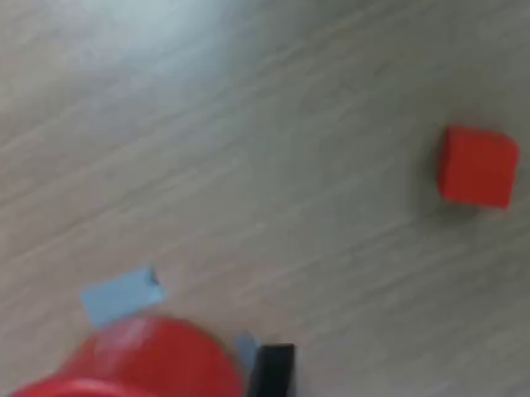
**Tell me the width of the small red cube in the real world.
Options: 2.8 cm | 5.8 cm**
2.8 cm

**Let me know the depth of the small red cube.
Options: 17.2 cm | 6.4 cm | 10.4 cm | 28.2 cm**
28.2 cm

